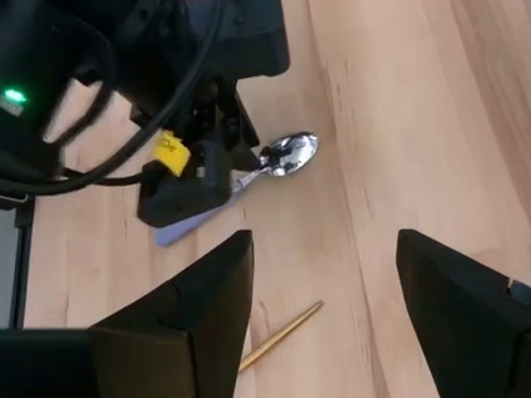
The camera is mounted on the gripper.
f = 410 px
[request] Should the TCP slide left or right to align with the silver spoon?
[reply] left
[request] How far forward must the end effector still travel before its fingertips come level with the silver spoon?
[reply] 22.8 cm
